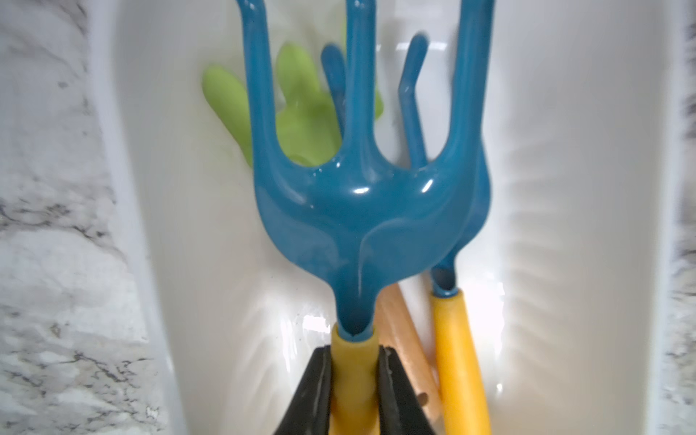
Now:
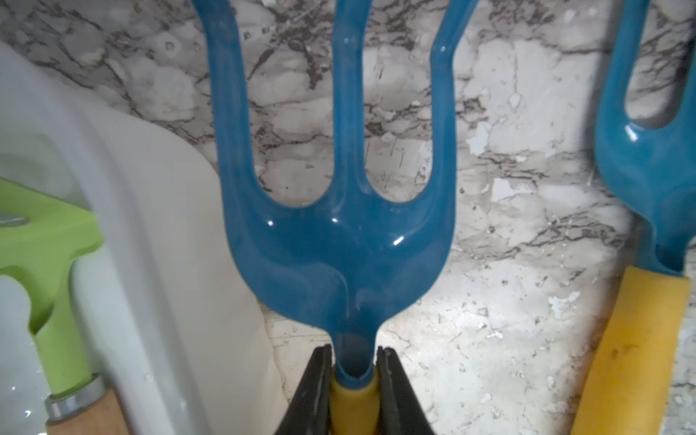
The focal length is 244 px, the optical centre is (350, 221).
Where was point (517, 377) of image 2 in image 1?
[574, 330]
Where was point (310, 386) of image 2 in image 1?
on the gripper
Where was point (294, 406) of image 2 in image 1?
on the gripper
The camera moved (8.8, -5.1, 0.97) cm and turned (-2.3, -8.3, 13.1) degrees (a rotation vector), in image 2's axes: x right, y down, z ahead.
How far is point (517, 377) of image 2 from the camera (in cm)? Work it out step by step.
Match in image 1: (574, 330)
Lens distortion: small, but non-square pixels can throw off triangulation
Estimated depth ≈ 12.2 cm
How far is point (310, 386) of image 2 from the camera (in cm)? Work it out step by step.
Match in image 1: it moves with the camera, so can't triangulate
Estimated depth ≈ 7.2 cm
